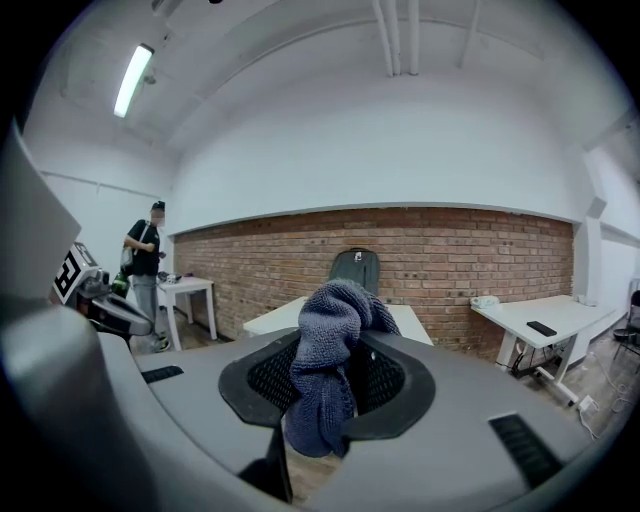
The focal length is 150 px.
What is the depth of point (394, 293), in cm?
95.7
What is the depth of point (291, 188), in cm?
109.1
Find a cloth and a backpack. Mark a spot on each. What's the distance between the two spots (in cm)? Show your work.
Cloth: at (335, 351), depth ≈ 7.9 cm
Backpack: at (355, 271), depth ≈ 87.3 cm
Gap across the image ≈ 17.0 cm
Depth gap = 87.3 - 7.9 = 79.4 cm
Distance = √(gap across the image² + depth gap²) = √(17.0² + 79.4²) = 81.2 cm
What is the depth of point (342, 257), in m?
0.999
